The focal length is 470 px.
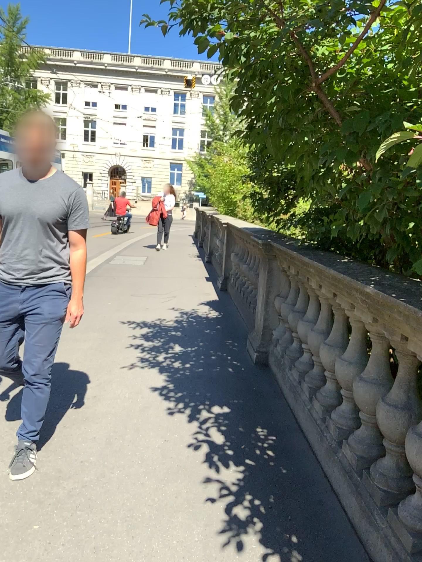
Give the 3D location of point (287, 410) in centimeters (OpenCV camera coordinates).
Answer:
(50, 87, 309)

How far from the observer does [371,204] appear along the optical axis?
84.0 inches

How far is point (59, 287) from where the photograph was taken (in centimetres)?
238

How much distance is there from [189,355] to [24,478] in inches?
79.2

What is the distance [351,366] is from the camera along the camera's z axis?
2.29 meters

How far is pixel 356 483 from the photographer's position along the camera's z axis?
2047 mm

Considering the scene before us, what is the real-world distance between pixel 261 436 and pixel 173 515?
0.84m

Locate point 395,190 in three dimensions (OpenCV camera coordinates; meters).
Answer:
(0.75, -0.36, 1.90)

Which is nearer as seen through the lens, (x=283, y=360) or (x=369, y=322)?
(x=369, y=322)

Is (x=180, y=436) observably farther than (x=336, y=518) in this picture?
Yes

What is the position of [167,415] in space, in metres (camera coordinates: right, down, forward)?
(-0.28, 0.86, 2.96)

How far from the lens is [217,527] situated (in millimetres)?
1973

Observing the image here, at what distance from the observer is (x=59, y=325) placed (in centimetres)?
234

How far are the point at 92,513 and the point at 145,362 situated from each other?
73.7 inches

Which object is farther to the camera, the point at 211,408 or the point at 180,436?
the point at 211,408

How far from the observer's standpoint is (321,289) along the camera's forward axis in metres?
2.71

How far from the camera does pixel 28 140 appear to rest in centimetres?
216

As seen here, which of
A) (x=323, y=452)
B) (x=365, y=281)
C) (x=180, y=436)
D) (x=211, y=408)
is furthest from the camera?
(x=211, y=408)

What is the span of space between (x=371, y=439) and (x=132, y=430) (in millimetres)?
1364

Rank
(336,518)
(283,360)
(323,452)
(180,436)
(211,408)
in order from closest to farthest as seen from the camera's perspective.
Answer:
(336,518), (323,452), (180,436), (211,408), (283,360)

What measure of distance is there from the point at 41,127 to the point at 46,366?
45.6 inches

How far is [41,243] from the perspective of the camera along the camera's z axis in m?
2.31

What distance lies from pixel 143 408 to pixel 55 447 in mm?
656
